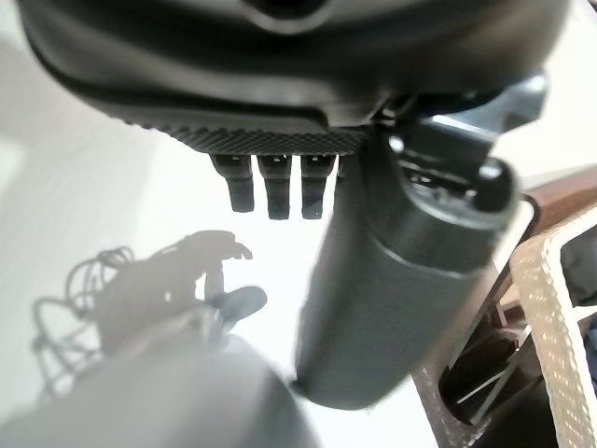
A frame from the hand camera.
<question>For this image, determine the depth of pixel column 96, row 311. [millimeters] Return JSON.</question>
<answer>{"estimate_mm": 524}</answer>
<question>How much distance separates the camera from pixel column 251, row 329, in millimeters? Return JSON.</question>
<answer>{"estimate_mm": 586}</answer>
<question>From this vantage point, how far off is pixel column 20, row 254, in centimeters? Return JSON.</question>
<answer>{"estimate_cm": 51}</answer>
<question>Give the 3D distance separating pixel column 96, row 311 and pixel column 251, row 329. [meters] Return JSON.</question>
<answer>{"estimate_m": 0.27}</answer>
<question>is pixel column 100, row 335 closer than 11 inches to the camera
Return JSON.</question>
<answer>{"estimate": false}</answer>
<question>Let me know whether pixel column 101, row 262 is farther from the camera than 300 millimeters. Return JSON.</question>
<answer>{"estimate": true}</answer>
